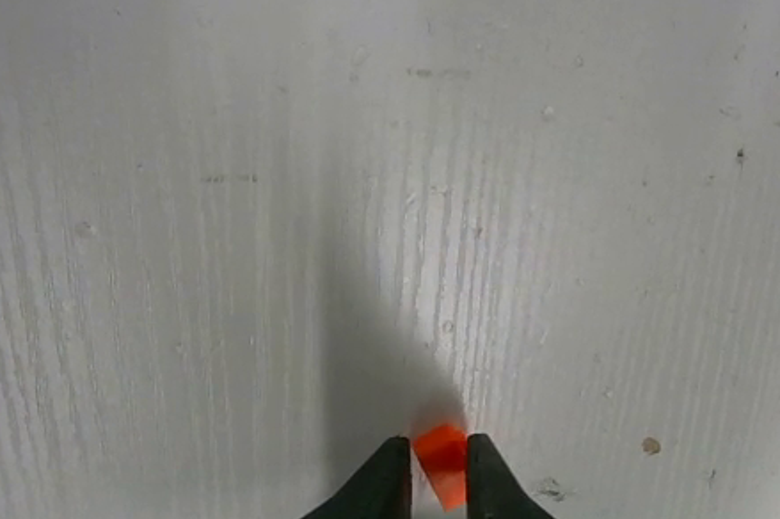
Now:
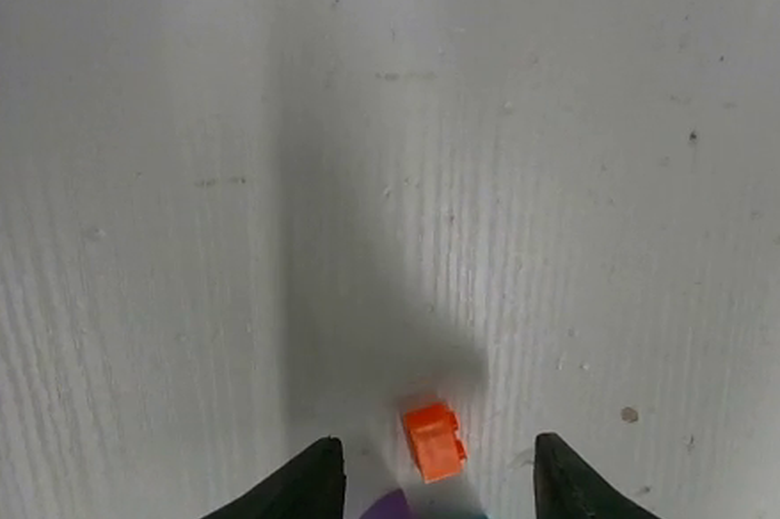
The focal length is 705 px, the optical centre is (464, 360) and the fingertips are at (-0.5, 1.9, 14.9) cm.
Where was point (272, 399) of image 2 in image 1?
[274, 418]
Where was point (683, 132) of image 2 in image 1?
[730, 149]
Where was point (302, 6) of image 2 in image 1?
out of view
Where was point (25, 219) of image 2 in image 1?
[7, 210]
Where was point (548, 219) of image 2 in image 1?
[582, 236]
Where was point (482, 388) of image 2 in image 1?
[500, 413]
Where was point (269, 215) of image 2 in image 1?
[281, 219]
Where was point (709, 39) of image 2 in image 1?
[766, 51]
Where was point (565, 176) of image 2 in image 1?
[603, 191]
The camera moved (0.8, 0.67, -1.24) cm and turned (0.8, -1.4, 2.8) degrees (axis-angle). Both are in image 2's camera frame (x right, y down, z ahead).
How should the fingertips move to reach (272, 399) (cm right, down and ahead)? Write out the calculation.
Same point in image 1: (274, 418)
Lens distortion: small
With the camera's turn undone = (274, 418) rotated by (-0.8, 1.4, -2.8) degrees = (295, 436)
Disparity in y = 436 - 399 = 37 px
Pixels from centre = 436 - 360 = 76 px
Depth = (focal length * move down - pixels from centre * move ahead) / disparity = (705 * 0.67 - 76 * (-1.24)) / 37 = (472.35 - (-94.24)) / 37 = 566.59 / 37 = 15.3 cm
Right of the camera = (x - centre x) * depth / focal length = (272 - 464) * 15.3 / 705 = -4.2 cm
Down from the camera = (y - centre y) * depth / focal length = (399 - 360) * 15.3 / 705 = 0.8 cm
From the fingertips = (right, down, depth) - fingertips = (-4.2, 0.8, 15.3) - (-0.5, 1.9, 14.9) = (-3.7, -1.1, 0.4) cm
Between the fingers? maybe
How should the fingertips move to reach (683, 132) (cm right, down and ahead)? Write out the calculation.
Same point in image 1: (730, 149)
Lens distortion: small
With the camera's turn undone = (730, 149) rotated by (-0.8, 1.4, -2.8) degrees = (738, 145)
Disparity in x = 738 - 683 = 55 px
Pixels from centre = 738 - 464 = 274 px
Depth = (focal length * move right - pixels from centre * move ahead) / disparity = (705 * 0.8 - 274 * (-1.24)) / 55 = (564 - (-339.76)) / 55 = 903.76 / 55 = 16.4 cm
Right of the camera = (x - centre x) * depth / focal length = (683 - 464) * 16.4 / 705 = 5.1 cm
Down from the camera = (y - centre y) * depth / focal length = (132 - 360) * 16.4 / 705 = -5.3 cm
From the fingertips = (right, down, depth) - fingertips = (5.1, -5.3, 16.4) - (-0.5, 1.9, 14.9) = (5.6, -7.2, 1.5) cm
Between the fingers? no
